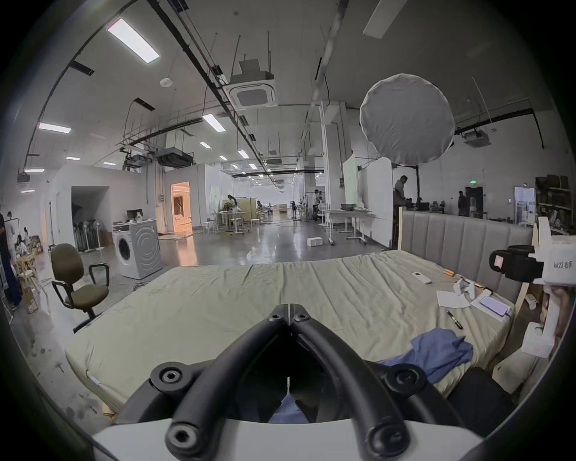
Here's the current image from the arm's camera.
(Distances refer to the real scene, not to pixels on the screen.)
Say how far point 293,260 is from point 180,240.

4.37 meters

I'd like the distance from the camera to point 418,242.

1.07 meters

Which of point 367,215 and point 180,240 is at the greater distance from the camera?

point 180,240

